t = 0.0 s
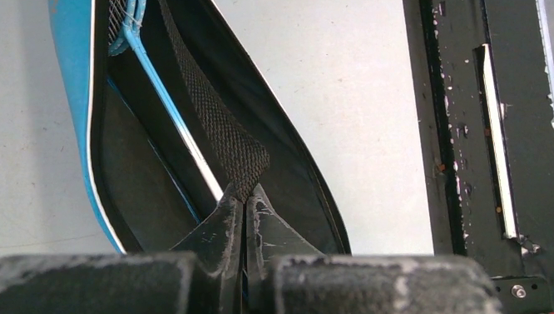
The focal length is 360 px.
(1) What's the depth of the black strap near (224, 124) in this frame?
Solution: The black strap near (224, 124) sits 0.148 m from the camera.
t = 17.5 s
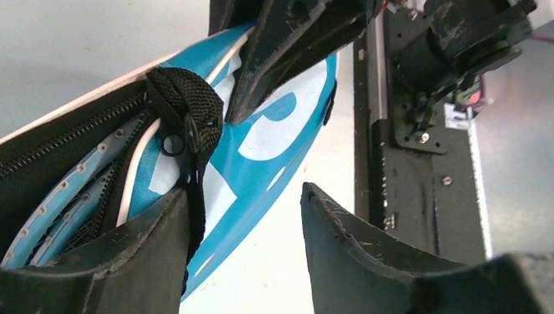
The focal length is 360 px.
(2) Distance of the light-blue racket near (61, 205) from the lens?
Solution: The camera sees the light-blue racket near (61, 205) at a depth of 0.126 m.
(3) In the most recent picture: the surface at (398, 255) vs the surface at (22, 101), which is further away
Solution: Between the surface at (398, 255) and the surface at (22, 101), the one lying at greater depth is the surface at (22, 101).
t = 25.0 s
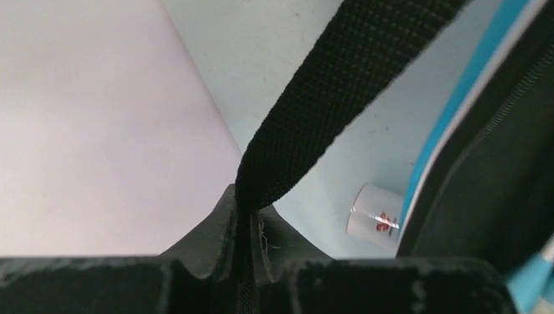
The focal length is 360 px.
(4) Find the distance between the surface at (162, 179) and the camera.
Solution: Relative to the camera, the surface at (162, 179) sits at a depth of 0.473 m.
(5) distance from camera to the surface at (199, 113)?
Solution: The distance from the camera to the surface at (199, 113) is 0.517 m.
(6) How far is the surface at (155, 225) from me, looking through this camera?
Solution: The surface at (155, 225) lies at roughly 0.465 m from the camera.
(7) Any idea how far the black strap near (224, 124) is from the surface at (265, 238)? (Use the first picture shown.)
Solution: Going straight from the black strap near (224, 124) to the surface at (265, 238) covers 0.070 m.
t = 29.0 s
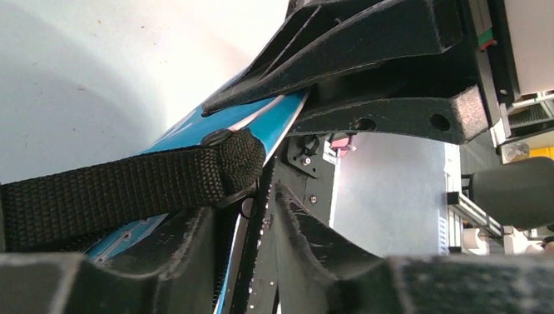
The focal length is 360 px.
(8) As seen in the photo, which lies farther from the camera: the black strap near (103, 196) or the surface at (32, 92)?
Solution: Between the black strap near (103, 196) and the surface at (32, 92), the object deeper in the scene is the surface at (32, 92).
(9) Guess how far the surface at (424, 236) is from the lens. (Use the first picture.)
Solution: The surface at (424, 236) sits 0.446 m from the camera.
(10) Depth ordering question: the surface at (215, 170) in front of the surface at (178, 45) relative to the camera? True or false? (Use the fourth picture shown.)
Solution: True
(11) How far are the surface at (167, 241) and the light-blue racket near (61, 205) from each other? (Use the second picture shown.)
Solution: As the crow flies, the surface at (167, 241) to the light-blue racket near (61, 205) is 0.055 m.
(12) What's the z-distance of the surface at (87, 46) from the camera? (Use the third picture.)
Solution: The range from the camera to the surface at (87, 46) is 0.406 m.
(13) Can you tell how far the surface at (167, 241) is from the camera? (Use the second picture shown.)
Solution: Judging by eye, the surface at (167, 241) is 0.099 m from the camera.
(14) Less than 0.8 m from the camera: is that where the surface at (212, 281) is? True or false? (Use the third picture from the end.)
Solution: True
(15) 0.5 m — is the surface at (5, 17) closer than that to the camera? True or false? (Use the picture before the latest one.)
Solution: True
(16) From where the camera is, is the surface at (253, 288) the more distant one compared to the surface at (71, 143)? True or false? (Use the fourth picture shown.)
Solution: True
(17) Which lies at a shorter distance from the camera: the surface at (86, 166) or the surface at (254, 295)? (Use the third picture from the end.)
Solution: Weighing the surface at (86, 166) against the surface at (254, 295) for camera distance, the nearer is the surface at (86, 166).
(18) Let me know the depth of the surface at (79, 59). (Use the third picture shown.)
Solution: The surface at (79, 59) lies at roughly 0.399 m from the camera.
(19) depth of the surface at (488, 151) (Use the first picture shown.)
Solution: The distance between the lens and the surface at (488, 151) is 0.447 m.
